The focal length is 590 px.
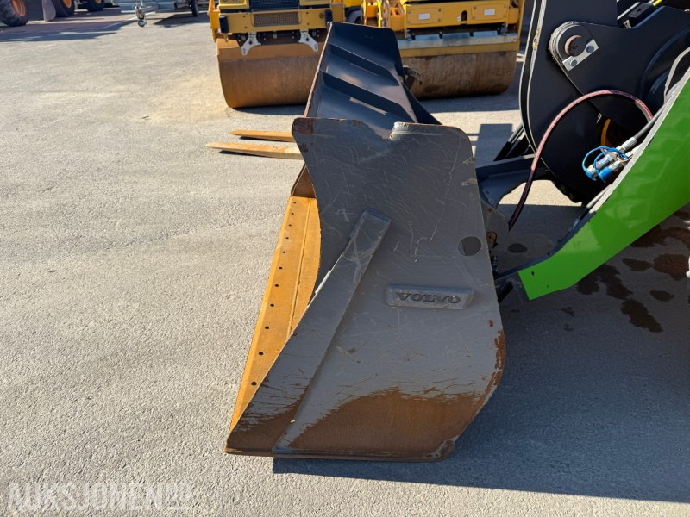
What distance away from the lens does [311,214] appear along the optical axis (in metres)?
3.12

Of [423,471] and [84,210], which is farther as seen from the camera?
[84,210]

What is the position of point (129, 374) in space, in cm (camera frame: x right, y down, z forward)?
(-93, 50, 256)

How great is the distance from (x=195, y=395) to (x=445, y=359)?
110 cm

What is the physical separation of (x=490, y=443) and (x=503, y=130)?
12.9 feet

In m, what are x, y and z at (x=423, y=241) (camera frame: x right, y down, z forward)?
(0.24, -0.05, 1.79)

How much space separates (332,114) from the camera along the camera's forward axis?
7.09 ft

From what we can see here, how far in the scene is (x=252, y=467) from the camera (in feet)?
6.73

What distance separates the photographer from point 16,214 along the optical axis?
4.20m

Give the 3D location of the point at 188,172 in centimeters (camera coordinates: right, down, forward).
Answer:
(-127, -70, 482)

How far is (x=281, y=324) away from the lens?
2.30 m

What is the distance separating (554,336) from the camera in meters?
2.64

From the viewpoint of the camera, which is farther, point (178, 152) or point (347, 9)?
point (347, 9)

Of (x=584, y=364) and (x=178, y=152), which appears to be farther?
(x=178, y=152)

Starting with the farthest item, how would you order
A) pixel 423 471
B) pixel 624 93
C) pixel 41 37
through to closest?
1. pixel 41 37
2. pixel 624 93
3. pixel 423 471

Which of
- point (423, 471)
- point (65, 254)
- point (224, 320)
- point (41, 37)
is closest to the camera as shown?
point (423, 471)

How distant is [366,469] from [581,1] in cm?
198

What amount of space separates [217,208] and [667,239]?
2830 millimetres

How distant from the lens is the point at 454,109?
6.19m

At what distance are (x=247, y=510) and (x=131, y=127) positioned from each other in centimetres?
507

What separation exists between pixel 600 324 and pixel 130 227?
2895 millimetres

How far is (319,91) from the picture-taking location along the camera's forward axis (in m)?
2.25

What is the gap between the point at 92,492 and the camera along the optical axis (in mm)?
1994
